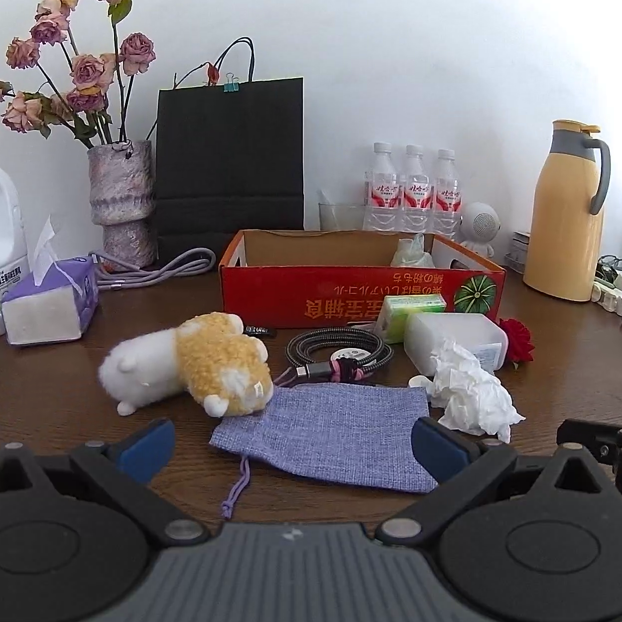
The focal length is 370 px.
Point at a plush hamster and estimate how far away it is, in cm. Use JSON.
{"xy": [195, 367], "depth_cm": 23.6}
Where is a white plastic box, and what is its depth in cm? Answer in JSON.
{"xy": [457, 335], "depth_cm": 30.3}
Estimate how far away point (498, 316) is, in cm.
44.5
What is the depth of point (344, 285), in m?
0.386
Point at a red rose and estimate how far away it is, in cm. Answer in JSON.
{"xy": [517, 342], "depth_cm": 31.6}
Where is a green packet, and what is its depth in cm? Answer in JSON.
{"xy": [412, 307], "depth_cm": 34.4}
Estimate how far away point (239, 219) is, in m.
0.594
